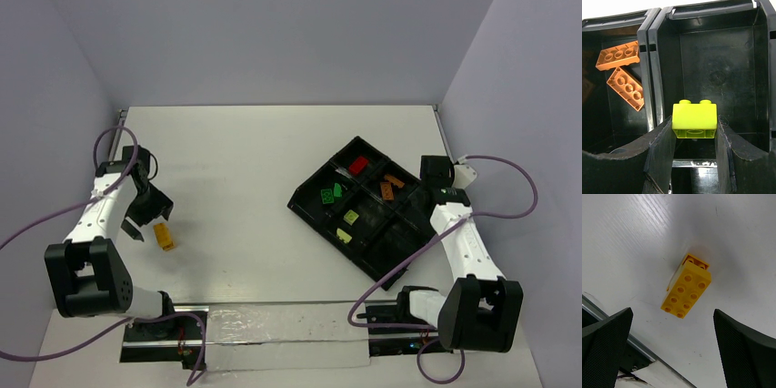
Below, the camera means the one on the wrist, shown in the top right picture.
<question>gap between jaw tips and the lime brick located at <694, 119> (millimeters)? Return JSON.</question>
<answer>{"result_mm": 16}</answer>
